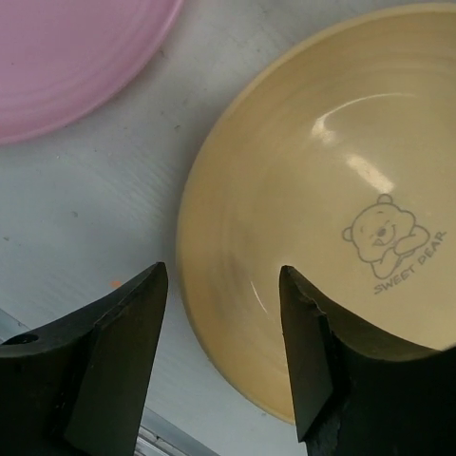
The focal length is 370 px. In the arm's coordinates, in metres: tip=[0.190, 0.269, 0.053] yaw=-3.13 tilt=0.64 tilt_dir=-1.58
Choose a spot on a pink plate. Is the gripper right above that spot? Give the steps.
Pink plate: pixel (23, 66)
Where the gripper would land: (224, 251)
Error right in the picture ≈ -0.086 m
Error up in the picture ≈ 0.083 m
Picture right, in the arm's axes = (cos(yaw), sin(yaw)) = (cos(-3.13), sin(-3.13)) = (-1.000, -0.012)
Picture up, in the arm's axes = (-sin(yaw), cos(yaw)) = (0.012, -1.000)
Move = error right × picture right + error up × picture up = -0.086 × (-1.000, -0.012) + 0.083 × (0.012, -1.000) = (0.087, -0.082) m
Goal = tip + move = (0.190, 0.269) + (0.087, -0.082) = (0.277, 0.187) m
Distance to move = √(0.087² + (-0.082)²) = 0.120 m
Lined up (within 0.02 m)? 0.120 ≥ 0.02, so no
